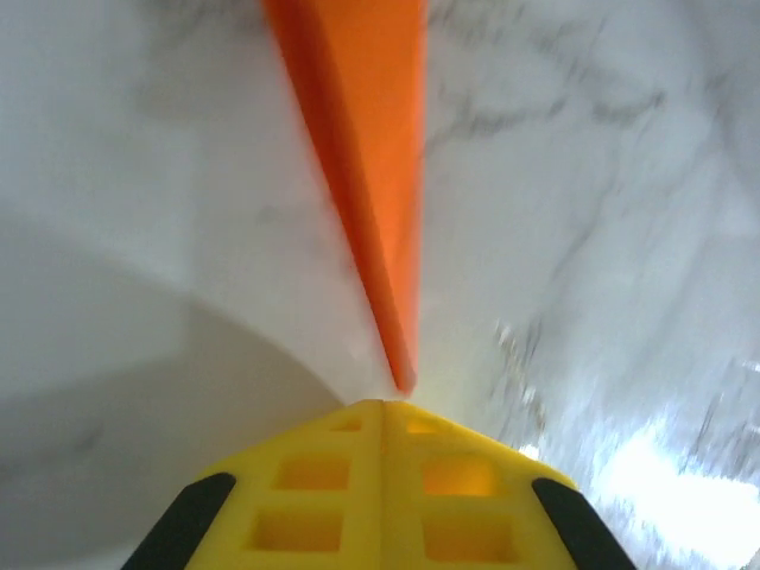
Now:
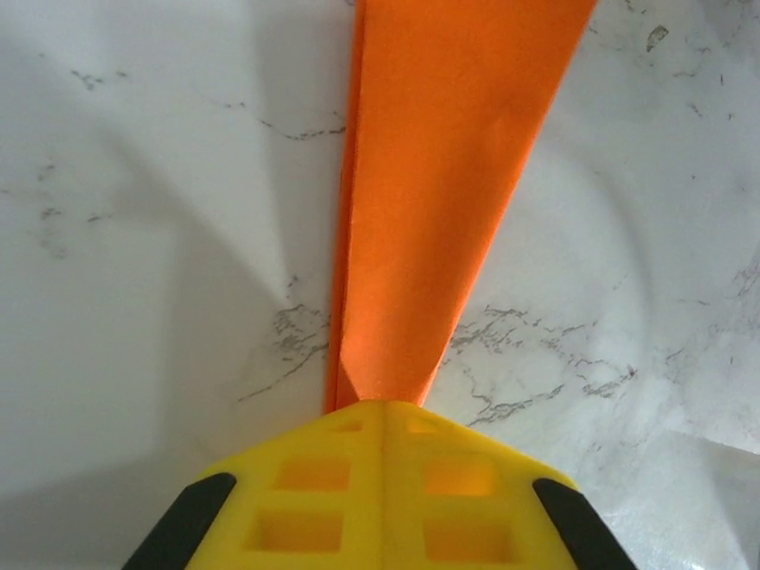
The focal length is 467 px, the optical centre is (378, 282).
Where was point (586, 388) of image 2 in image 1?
[597, 110]
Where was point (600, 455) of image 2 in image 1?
[622, 198]
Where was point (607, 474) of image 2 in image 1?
[633, 222]
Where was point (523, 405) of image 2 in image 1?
[513, 121]
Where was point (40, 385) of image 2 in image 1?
out of view
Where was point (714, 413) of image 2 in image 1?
out of view
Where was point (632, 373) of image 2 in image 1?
[659, 99]
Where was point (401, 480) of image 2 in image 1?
on the gripper
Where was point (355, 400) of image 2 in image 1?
moved
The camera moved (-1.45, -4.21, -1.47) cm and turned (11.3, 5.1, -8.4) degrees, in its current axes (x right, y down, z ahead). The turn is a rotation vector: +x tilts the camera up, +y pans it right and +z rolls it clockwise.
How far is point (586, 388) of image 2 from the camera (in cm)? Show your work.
In image 1: (597, 110)
Lens distortion: small
Corrected for the turn = (597, 110) rotated by (-11.3, -5.1, 8.4) degrees = (554, 240)
Parallax in y = 240 - 388 = -148 px
Pixels from centre = 240 - 282 = -42 px
Depth = (focal length * move down - pixels from centre * move ahead) / parallax = (467 * (-4.21) - (-42) * (-1.47)) / (-148) = (-1966.07 - 61.74) / (-148) = -2027.81 / (-148) = 13.7 cm
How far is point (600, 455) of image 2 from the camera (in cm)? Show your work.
In image 1: (622, 198)
Lens distortion: small
Corrected for the turn = (622, 198) rotated by (-11.3, -5.1, 8.4) degrees = (572, 324)
Parallax in y = 324 - 455 = -131 px
Pixels from centre = 324 - 282 = 42 px
Depth = (focal length * move down - pixels from centre * move ahead) / parallax = (467 * (-4.21) - 42 * (-1.47)) / (-131) = (-1966.07 - (-61.74)) / (-131) = -1904.33 / (-131) = 14.5 cm
